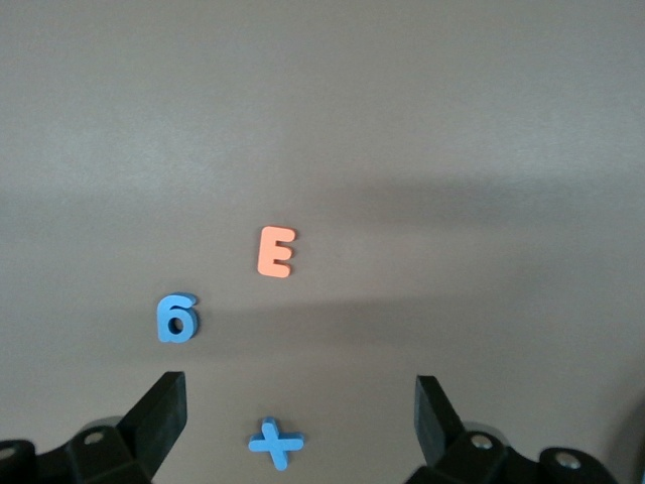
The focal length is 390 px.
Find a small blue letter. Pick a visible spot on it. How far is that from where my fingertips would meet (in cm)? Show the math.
Where the fingertips would meet: at (301, 394), depth ~ 16.4 cm
Small blue letter: at (175, 307), depth ~ 25.6 cm
Forward = object depth - fingertip depth = 25.6 - 16.4 = 9.2 cm
Right of the fingertips ~ -8.8 cm
Down from the fingertips ~ -2.2 cm
Total distance = sqrt(forward**2 + right**2 + down**2) = sqrt(9.2**2 + (-8.8)**2 + (-2.2)**2) = 12.9 cm
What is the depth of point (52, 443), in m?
0.276
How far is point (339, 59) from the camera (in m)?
0.236
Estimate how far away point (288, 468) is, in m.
0.281
